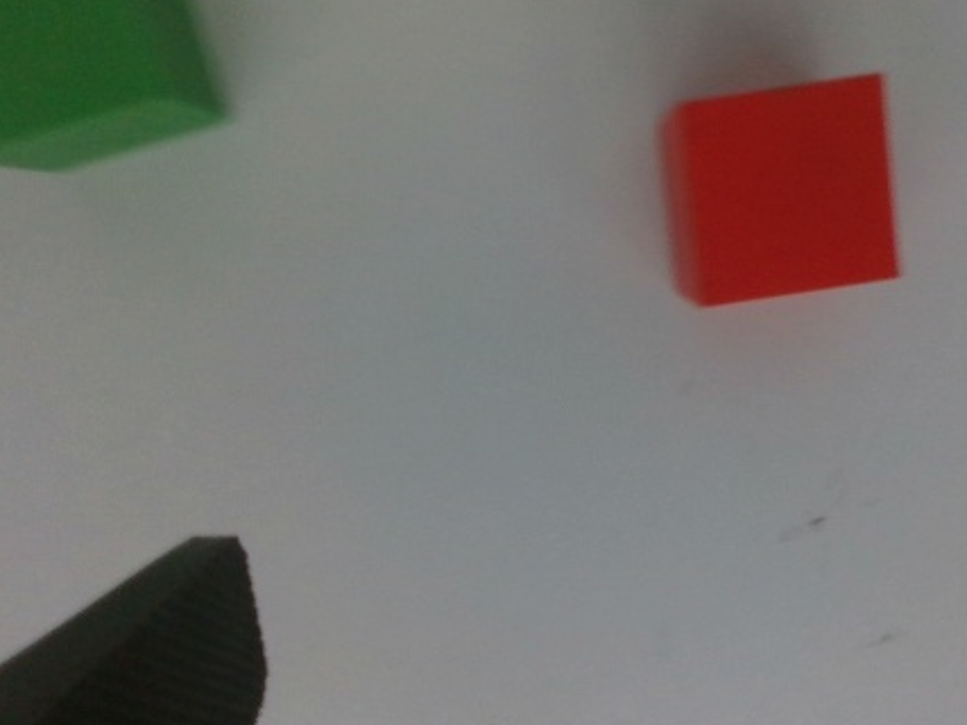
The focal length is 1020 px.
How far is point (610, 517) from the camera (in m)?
0.298
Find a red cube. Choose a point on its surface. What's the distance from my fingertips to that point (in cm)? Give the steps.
Where the fingertips would meet: pixel (654, 593), depth ≈ 11.9 cm
Red cube: pixel (784, 186), depth ≈ 24.3 cm
Forward = object depth − fingertip depth = 24.3 − 11.9 = 12.4 cm
Right of the fingertips ≈ 3.5 cm
Down from the fingertips ≈ -6.7 cm
Total distance = √(forward² + right² + down²) = √(12.4² + 3.5² + (-6.7)²) = 14.5 cm
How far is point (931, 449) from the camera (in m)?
0.300
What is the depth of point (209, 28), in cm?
27.7
